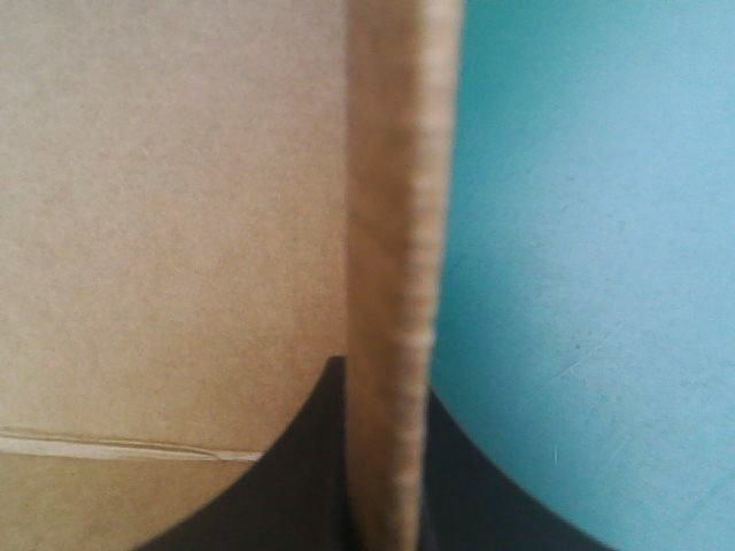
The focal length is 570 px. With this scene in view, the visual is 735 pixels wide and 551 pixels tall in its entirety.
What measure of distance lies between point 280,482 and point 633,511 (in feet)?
0.876

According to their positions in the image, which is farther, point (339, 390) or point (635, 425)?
point (635, 425)

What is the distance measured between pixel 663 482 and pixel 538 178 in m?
0.170

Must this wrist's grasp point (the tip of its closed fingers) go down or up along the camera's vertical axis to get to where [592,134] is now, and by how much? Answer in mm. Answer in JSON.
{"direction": "up", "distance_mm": 98}

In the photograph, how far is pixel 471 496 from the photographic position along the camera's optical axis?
71 millimetres

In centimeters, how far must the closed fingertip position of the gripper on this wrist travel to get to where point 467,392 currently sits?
20.3

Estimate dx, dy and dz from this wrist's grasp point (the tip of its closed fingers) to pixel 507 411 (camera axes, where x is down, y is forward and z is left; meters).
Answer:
(0.055, 0.182, -0.074)

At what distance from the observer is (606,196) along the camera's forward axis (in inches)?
12.55

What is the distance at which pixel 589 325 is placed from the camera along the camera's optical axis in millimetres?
304

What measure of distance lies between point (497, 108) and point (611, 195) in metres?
0.085

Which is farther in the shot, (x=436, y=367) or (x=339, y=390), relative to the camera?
(x=436, y=367)

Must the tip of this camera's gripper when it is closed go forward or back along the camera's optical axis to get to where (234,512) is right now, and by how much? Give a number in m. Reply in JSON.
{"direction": "back", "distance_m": 0.056}

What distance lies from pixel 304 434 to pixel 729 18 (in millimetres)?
360

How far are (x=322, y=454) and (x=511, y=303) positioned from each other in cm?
25.2

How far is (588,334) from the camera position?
303 millimetres

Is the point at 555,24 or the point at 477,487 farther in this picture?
the point at 555,24

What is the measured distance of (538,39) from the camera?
1.162 ft

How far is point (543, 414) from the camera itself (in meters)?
0.299

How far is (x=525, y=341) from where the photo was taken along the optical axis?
0.311 metres

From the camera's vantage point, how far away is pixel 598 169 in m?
0.324

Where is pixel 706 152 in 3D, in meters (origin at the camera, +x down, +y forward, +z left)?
(-0.052, 0.310, -0.185)

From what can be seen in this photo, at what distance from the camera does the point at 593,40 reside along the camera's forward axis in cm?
34.4

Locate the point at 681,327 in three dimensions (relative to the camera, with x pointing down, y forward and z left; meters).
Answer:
(0.040, 0.293, -0.161)

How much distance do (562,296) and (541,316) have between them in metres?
0.016

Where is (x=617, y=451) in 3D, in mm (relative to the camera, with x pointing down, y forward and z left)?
(102, 287, -126)

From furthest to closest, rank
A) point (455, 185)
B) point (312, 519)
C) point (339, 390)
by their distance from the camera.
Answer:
1. point (455, 185)
2. point (339, 390)
3. point (312, 519)

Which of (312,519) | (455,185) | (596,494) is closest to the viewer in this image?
(312,519)
